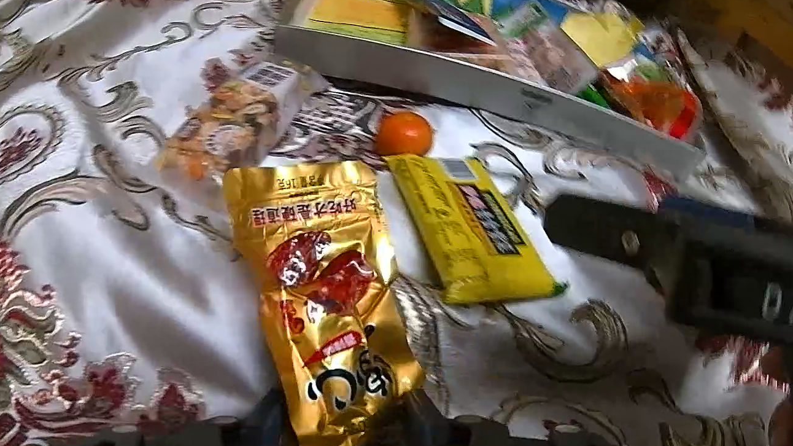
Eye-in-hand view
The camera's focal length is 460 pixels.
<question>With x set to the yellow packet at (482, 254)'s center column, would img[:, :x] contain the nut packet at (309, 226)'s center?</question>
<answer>yes</answer>
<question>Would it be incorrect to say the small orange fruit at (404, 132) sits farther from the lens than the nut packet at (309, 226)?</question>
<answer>no</answer>
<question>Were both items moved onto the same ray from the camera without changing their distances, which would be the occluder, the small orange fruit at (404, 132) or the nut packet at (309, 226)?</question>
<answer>the nut packet</answer>
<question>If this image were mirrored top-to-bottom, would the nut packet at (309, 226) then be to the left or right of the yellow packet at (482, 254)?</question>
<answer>left</answer>
